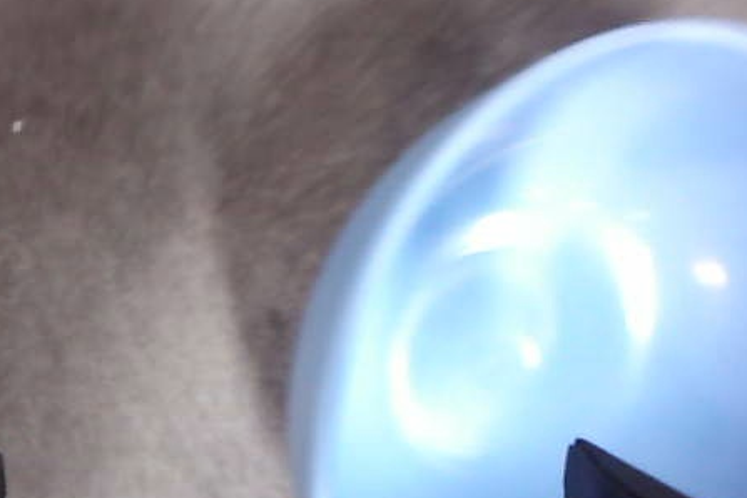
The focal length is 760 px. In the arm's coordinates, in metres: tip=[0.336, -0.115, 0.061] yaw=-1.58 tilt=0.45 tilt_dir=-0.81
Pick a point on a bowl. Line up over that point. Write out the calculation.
Bowl: pixel (560, 366)
Going straight down, the gripper lands at: (294, 465)
Gap right in the picture: about 0.074 m
Gap up in the picture: about 0.008 m
Picture right, in the arm's axes = (cos(yaw), sin(yaw)) = (cos(-1.58), sin(-1.58)) = (-0.009, -1.000)
Picture up, in the arm's axes = (-sin(yaw), cos(yaw)) = (1.000, -0.009)
Move = gap right * picture right + gap up * picture up = 0.074 * (-0.009, -1.000) + 0.008 * (1.000, -0.009) = (0.007, -0.074) m
New position = tip + move = (0.336, -0.115) + (0.007, -0.074) = (0.343, -0.189) m
Length of the move = sqrt(0.007^2 + (-0.074)^2) = 0.074 m
Already lined up (within 0.02 m)? 0.074 >= 0.02, so no
